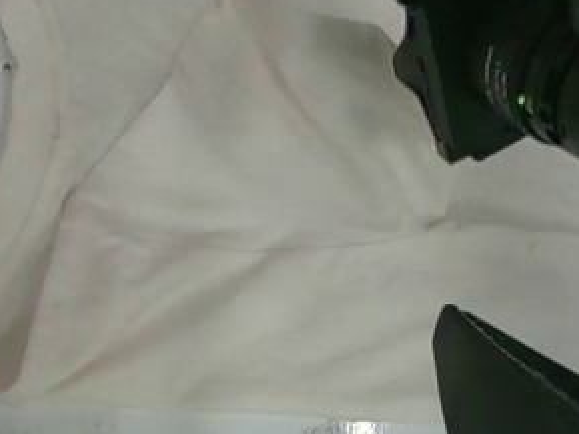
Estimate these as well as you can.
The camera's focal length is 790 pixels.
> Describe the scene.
A pale, cream-coloured cloth with creases and overlapping layers fills most of the view. Dark gripper parts come in from the right side, the upper one with a small green light. A strip of pale, shiny surface shows along the bottom edge.
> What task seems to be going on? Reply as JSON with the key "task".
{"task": "handling or folding a piece of cloth"}
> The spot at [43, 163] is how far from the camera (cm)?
37.2 cm.
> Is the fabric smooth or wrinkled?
The fabric is wrinkled, with several visible creases and folds.
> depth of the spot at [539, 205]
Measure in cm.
53.5 cm.
